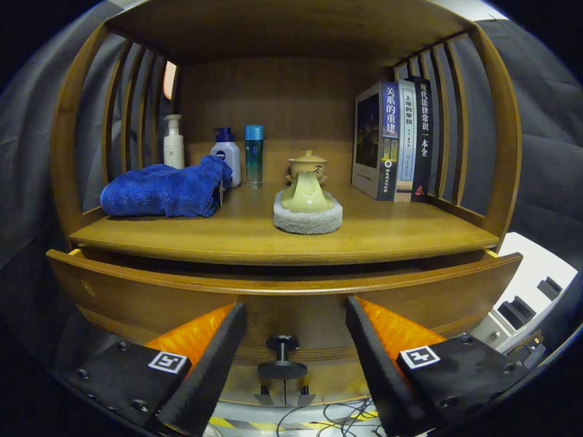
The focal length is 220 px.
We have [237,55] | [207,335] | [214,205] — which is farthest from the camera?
[237,55]

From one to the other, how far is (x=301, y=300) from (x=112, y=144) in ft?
1.197

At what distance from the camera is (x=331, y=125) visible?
0.457m

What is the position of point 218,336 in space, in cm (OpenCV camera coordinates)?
(-3.8, 7.1, 9.5)

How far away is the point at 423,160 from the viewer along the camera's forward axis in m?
0.320

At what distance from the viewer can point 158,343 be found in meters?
0.076

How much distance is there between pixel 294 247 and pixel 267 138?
37.3cm

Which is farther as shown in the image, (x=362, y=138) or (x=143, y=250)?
(x=362, y=138)

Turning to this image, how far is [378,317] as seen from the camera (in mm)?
109

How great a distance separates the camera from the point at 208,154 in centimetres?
48.1

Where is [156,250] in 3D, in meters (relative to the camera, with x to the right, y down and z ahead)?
(-0.122, 0.035, 0.172)

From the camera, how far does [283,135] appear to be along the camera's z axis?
467mm

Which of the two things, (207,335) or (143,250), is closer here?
(207,335)

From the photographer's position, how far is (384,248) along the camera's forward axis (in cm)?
18.2

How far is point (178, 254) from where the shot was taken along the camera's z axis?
172 millimetres

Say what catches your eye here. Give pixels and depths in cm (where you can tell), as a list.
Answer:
- lidded cup (307,163): 41.0 cm
- yellow-green pitcher (305,193): 22.3 cm
- folded blue towel (162,193): 22.6 cm
- countertop (398,238): 20.3 cm
- blue-capped pump bottle (226,154)
- white pump bottle (172,142): 38.9 cm

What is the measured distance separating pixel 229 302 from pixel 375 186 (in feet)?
1.042

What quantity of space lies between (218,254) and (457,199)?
0.332m
